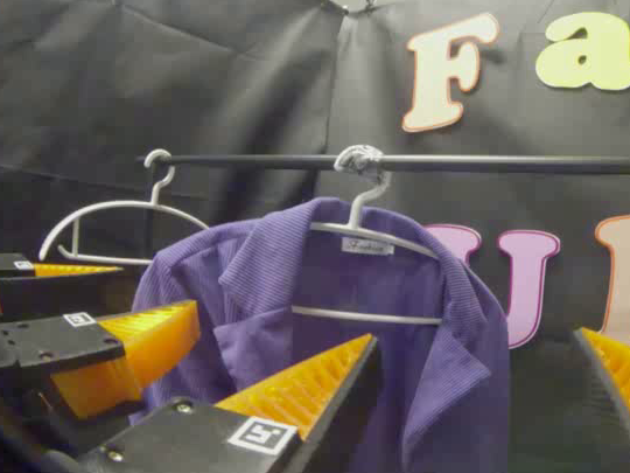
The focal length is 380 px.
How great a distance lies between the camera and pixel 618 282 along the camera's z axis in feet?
1.545

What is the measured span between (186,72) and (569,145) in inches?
34.73

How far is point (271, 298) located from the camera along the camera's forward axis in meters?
0.333

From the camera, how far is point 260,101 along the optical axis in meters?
0.901

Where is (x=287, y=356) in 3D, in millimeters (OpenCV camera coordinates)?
(-34, 124, 334)

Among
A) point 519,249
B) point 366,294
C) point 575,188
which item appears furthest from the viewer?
point 519,249

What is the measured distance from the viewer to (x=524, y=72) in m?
0.651

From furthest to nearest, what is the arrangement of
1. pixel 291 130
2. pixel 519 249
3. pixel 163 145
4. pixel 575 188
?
pixel 291 130, pixel 163 145, pixel 519 249, pixel 575 188

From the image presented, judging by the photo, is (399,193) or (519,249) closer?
(519,249)

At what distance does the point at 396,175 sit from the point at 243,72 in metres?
0.500

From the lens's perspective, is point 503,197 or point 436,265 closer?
point 436,265

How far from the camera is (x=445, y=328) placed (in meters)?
0.356

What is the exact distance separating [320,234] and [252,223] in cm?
6.8

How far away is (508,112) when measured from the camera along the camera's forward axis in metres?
0.669

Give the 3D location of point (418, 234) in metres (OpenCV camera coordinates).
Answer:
(0.107, -0.002, 0.376)

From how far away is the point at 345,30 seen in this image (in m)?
1.068

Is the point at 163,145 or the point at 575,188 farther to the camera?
the point at 163,145

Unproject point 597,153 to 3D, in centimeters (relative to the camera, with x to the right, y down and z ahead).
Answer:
(51.6, -16.9, 52.4)

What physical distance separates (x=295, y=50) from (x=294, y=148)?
13.53 inches

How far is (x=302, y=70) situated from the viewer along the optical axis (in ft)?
3.218

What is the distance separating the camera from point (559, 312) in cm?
56.1

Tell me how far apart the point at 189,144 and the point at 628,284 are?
0.935 m

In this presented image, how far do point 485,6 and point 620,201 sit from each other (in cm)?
71.8
